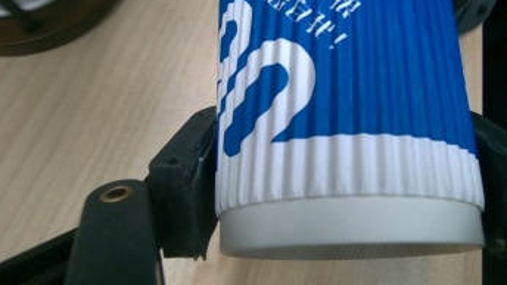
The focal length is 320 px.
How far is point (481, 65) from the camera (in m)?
0.211
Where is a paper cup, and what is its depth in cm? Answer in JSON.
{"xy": [350, 180], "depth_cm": 5.4}
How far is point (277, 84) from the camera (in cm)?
6.1
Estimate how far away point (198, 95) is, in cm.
17.2
